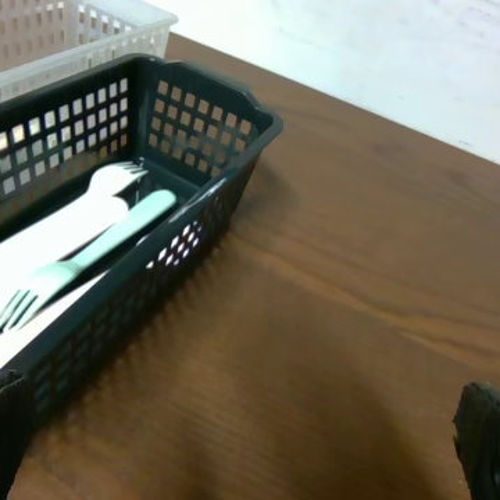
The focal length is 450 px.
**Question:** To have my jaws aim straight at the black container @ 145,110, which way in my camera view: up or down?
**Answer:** up

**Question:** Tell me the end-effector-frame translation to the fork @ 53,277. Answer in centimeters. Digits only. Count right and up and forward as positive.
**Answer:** (-10.6, -4.8, 14.9)

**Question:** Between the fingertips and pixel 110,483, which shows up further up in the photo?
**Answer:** the fingertips

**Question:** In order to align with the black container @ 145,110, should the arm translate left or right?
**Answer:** left

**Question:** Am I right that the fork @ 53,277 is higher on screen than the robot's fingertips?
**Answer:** yes

